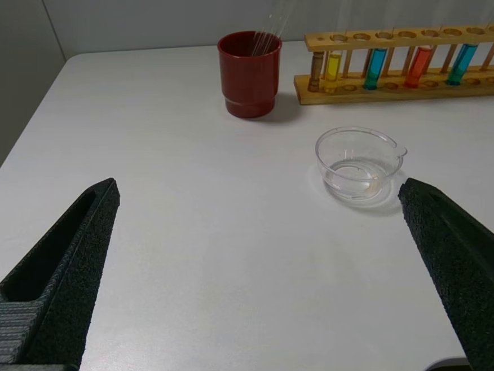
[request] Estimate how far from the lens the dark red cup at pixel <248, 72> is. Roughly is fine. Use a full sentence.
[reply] Measured from the camera, the dark red cup at pixel <248, 72> is 45 centimetres away.
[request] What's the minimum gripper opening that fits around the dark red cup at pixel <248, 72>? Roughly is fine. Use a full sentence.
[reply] The dark red cup at pixel <248, 72> is approximately 7 centimetres in width.
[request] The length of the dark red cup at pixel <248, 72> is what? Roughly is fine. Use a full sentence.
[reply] The longest visible dimension of the dark red cup at pixel <248, 72> is 12 centimetres.
